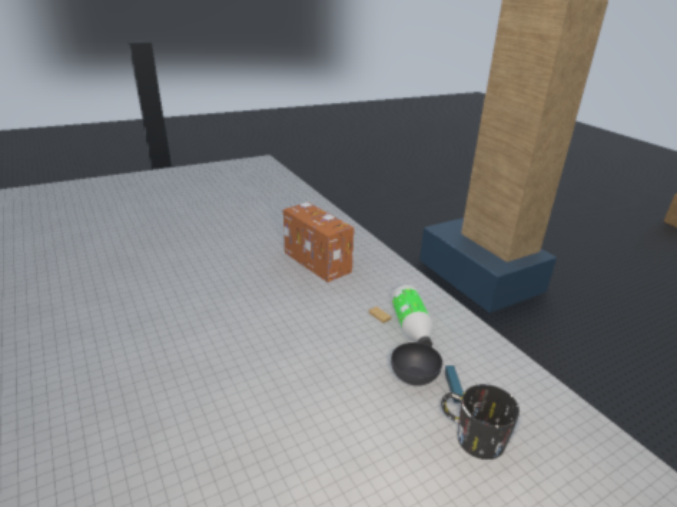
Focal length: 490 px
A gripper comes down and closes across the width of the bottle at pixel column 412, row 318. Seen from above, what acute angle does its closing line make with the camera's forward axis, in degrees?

82

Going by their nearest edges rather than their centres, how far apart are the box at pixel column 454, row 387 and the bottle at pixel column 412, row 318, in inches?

2.2

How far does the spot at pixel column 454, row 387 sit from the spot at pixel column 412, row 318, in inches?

7.1

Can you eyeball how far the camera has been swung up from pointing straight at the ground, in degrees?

61

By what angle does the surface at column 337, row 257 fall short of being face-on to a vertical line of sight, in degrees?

90

